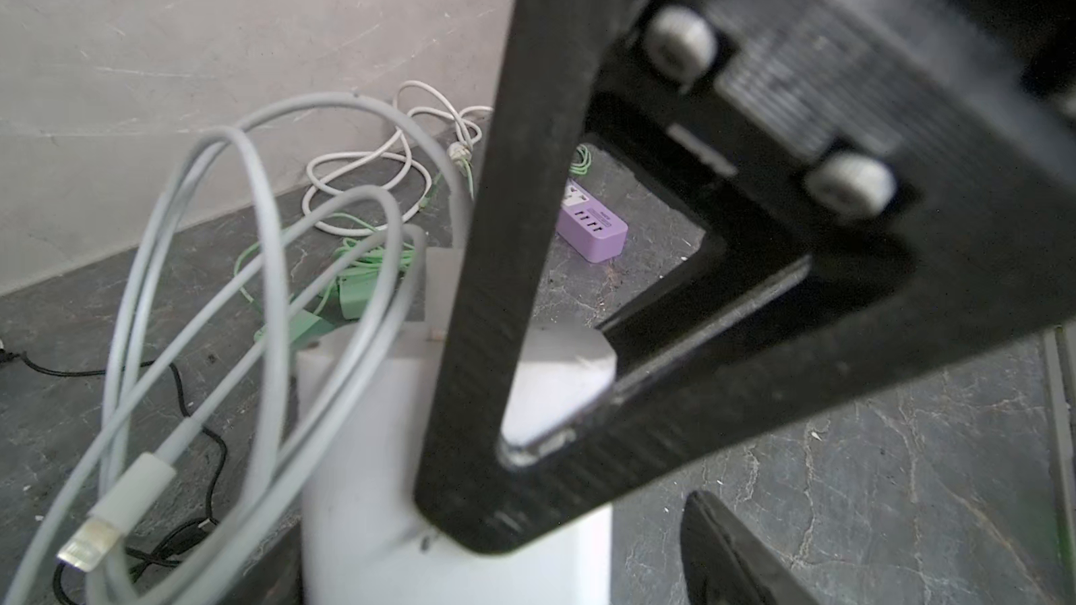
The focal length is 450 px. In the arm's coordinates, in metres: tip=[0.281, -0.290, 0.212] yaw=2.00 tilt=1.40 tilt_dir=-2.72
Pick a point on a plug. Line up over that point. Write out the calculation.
Plug: at (452, 601)
Going straight down, the gripper lands at: (513, 531)
Error right in the picture ≈ -0.011 m
Error up in the picture ≈ -0.018 m
Picture right, in the arm's axes = (cos(yaw), sin(yaw)) = (cos(2.00), sin(2.00)) = (-0.416, 0.909)
Picture up, in the arm's axes = (-sin(yaw), cos(yaw)) = (-0.909, -0.416)
Move = error right × picture right + error up × picture up = -0.011 × (-0.416, 0.909) + (-0.018) × (-0.909, -0.416) = (0.021, -0.003) m
New position = tip + move = (0.281, -0.290) + (0.021, -0.003) = (0.302, -0.293) m
Length of the move = √(0.021² + (-0.003)²) = 0.021 m
Already lined up (within 0.02 m)? 0.021 ≥ 0.02, so no
